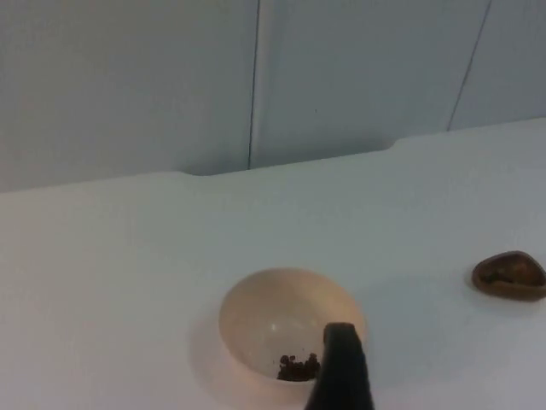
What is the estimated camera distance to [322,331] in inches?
22.53

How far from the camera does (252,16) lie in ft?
2.306

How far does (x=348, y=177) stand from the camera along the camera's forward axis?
33.39 inches

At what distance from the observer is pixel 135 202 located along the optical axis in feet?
2.438

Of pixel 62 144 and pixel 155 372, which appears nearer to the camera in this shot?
pixel 155 372

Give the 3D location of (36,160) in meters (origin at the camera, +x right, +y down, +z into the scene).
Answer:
(-0.327, -0.074, 0.719)

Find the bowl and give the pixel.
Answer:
(260, 309)

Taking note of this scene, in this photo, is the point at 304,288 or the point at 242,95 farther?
the point at 242,95

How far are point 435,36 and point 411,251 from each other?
0.362 metres

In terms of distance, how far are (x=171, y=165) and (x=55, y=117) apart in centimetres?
18.1

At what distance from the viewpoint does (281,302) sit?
576 millimetres

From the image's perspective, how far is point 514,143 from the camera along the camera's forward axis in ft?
3.251

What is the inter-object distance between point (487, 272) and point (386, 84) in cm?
36.1

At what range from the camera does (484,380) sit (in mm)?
557

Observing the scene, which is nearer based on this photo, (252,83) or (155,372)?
(155,372)

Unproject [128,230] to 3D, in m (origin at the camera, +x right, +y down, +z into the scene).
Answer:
(-0.196, 0.021, 0.696)

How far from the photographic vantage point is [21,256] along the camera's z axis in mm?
641

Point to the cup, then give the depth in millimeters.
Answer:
(509, 275), 664 millimeters

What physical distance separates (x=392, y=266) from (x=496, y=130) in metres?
0.496
